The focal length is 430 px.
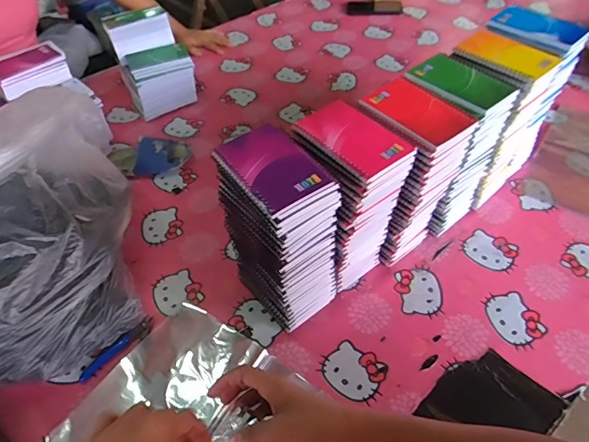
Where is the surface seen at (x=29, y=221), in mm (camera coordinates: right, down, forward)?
(-352, 1, 568)

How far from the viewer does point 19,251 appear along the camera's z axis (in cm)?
54.6

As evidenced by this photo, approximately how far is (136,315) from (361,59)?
2.921ft

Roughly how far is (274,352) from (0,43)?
1.018 m

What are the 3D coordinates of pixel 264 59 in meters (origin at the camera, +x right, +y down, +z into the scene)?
(-0.084, -0.447, 1.191)

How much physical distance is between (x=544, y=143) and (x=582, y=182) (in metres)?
0.116

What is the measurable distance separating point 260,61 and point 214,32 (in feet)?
0.706

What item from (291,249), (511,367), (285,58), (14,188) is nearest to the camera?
(291,249)

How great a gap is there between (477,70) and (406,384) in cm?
46.3

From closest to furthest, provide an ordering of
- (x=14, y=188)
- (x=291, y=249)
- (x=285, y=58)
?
(x=291, y=249)
(x=14, y=188)
(x=285, y=58)

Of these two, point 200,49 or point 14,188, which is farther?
point 200,49

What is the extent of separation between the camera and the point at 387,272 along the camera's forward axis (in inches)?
28.55

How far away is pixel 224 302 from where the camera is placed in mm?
694

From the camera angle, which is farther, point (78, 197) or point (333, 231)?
point (78, 197)

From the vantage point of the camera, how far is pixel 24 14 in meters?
1.056

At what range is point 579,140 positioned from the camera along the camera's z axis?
0.966 meters

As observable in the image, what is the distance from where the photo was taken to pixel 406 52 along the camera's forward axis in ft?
3.970

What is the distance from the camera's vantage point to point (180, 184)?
87.4 centimetres

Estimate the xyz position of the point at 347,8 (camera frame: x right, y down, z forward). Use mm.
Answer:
(177, -713, 1448)

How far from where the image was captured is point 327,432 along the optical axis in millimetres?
410

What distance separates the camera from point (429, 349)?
635mm

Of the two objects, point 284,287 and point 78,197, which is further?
point 78,197

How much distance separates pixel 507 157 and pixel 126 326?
71.3 cm
